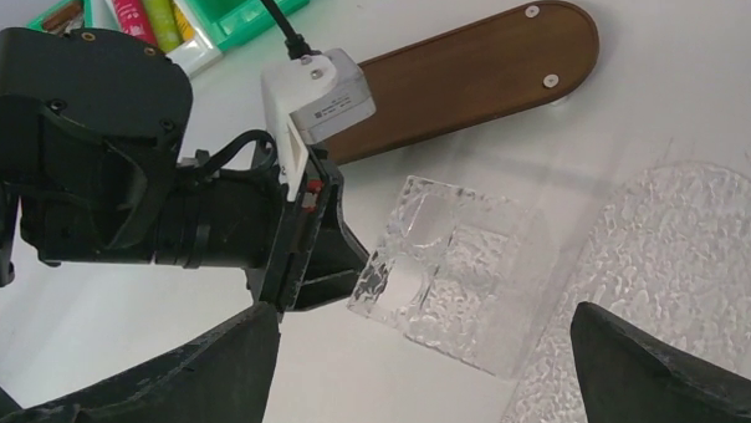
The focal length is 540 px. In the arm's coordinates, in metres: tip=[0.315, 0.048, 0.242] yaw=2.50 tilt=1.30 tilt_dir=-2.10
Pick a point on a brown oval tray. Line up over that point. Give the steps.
Brown oval tray: pixel (471, 72)
Where the gripper would land: (564, 404)
Error right in the picture ~ -0.047 m
Error up in the picture ~ 0.267 m
Picture right, in the arm's axes = (cos(yaw), sin(yaw)) = (cos(2.50), sin(2.50)) = (-0.801, 0.598)
Picture up, in the arm's axes = (-sin(yaw), cos(yaw)) = (-0.598, -0.801)
Move = error right * picture right + error up * picture up = -0.047 * (-0.801, 0.598) + 0.267 * (-0.598, -0.801) = (-0.122, -0.242) m
Target = tip + move = (0.315, 0.048) + (-0.122, -0.242) = (0.193, -0.194) m
Distance to move = sqrt((-0.122)**2 + (-0.242)**2) = 0.271 m
Already lined up (within 0.02 m)? 0.271 >= 0.02, so no
